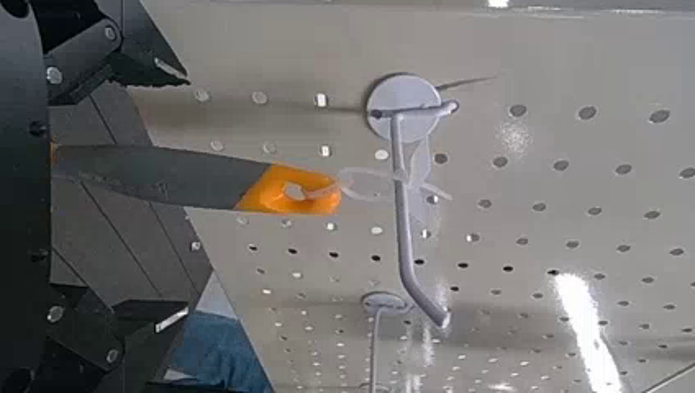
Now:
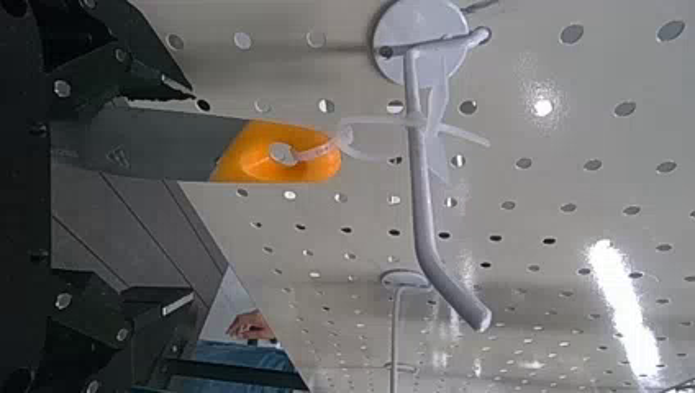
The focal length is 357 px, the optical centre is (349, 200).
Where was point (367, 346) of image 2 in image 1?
[346, 366]
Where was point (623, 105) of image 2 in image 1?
[559, 163]
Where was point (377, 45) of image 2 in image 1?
[370, 108]
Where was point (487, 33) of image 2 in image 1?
[455, 105]
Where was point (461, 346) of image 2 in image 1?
[434, 365]
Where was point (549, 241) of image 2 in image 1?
[508, 269]
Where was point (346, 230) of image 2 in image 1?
[334, 254]
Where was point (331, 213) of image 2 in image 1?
[322, 239]
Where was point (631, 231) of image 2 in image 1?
[574, 262]
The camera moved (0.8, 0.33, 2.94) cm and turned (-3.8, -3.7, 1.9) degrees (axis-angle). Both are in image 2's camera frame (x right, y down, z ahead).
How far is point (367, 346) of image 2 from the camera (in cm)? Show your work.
Match in image 1: (346, 366)
Lens distortion: small
With the camera's turn undone = (346, 366) rotated by (3.8, 3.7, -1.9) degrees = (374, 338)
Shift in y = 338 - 346 = -8 px, too small to triangulate
Depth by eye ~ 36.3 cm
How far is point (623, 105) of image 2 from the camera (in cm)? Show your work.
Match in image 1: (559, 163)
Lens distortion: small
With the camera's turn undone = (559, 163) rotated by (3.8, 3.7, -1.9) degrees = (592, 129)
Shift in x = 592 - 623 = -31 px
Pixels from centre = 592 - 349 = 243 px
Depth = (focal length * move right - pixels from centre * move ahead) / shift = (357 * 0.8 - 243 * 2.94) / (-31) = (285.6 - 714.42) / (-31) = -428.82 / (-31) = 13.8 cm
